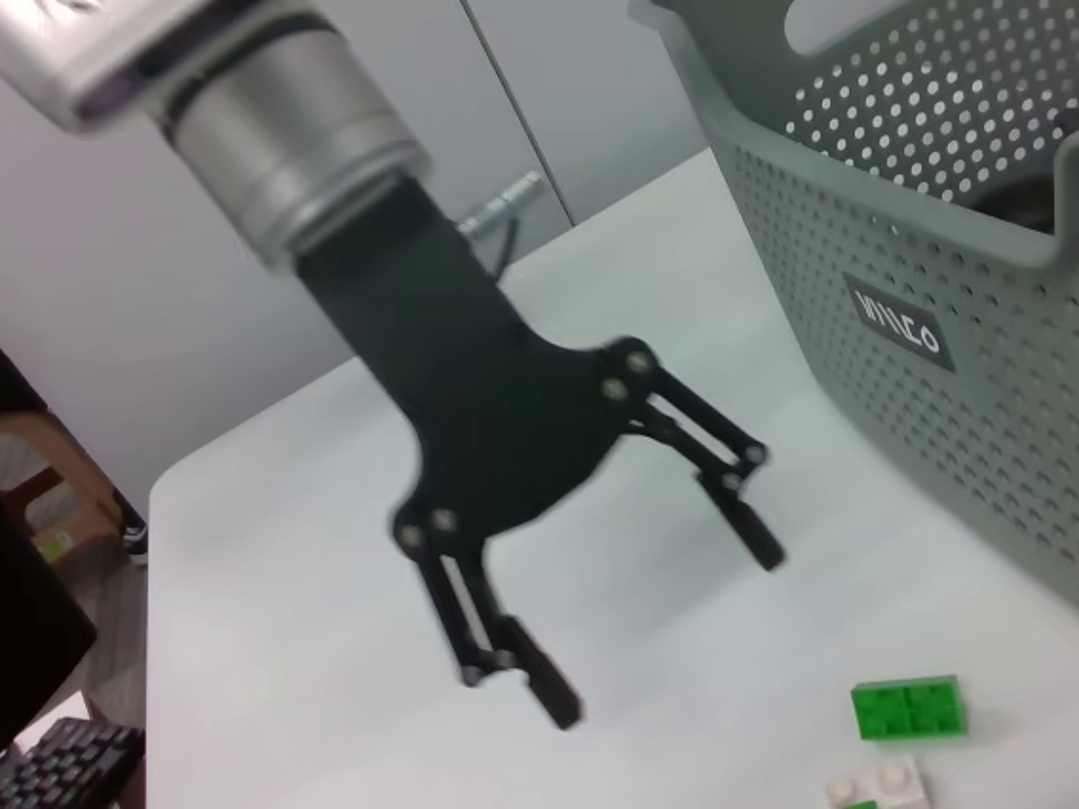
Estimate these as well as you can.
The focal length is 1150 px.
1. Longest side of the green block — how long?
about 0.034 m
